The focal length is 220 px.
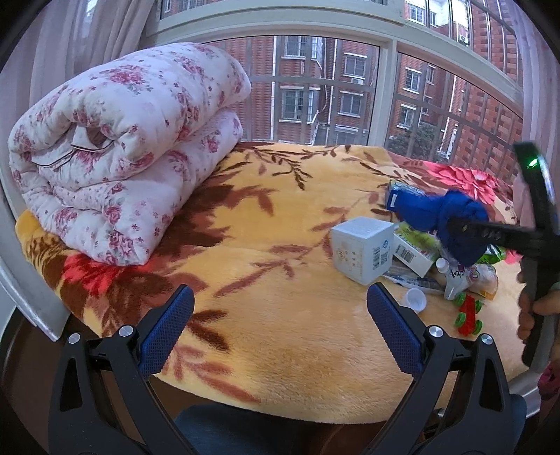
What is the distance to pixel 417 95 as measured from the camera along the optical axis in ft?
1.85

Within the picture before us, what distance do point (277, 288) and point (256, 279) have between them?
1.05 inches

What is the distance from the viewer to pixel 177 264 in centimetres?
25.2

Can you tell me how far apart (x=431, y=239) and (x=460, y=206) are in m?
0.09

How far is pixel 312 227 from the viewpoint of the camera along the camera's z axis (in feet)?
1.14

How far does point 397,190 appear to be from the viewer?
0.37m

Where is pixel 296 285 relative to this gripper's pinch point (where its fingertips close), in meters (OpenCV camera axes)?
(0.017, 0.033, 0.116)

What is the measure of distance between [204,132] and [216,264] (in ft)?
1.01

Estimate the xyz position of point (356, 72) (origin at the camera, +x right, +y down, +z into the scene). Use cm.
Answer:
(25.7, -53.5, 56.8)

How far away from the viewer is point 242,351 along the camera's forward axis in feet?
0.57

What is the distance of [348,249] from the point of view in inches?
9.66

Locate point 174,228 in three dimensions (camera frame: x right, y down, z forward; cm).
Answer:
(-17.6, 0.1, 32.5)

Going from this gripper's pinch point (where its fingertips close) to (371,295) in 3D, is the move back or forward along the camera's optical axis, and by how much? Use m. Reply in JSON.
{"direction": "back", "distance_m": 0.024}

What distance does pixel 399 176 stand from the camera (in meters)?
0.53

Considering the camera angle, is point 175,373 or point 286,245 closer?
point 175,373

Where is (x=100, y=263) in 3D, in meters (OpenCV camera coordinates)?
(-0.265, 0.052, 0.228)

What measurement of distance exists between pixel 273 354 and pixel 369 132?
0.69m

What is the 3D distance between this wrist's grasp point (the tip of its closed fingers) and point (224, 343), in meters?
0.10

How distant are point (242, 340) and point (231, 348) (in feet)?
0.04

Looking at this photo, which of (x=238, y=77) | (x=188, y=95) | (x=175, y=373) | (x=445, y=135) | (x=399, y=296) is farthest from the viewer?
(x=445, y=135)

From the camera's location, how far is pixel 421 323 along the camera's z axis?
0.230ft

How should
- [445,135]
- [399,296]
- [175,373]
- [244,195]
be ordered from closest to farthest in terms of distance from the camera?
[175,373] < [399,296] < [244,195] < [445,135]

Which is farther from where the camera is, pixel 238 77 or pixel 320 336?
pixel 238 77

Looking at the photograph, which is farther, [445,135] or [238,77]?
[445,135]

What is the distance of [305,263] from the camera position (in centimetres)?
28.1

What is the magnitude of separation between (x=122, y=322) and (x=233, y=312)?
0.439 ft

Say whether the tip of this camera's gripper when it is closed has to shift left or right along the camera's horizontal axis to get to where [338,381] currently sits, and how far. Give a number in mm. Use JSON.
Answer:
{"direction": "right", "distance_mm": 53}
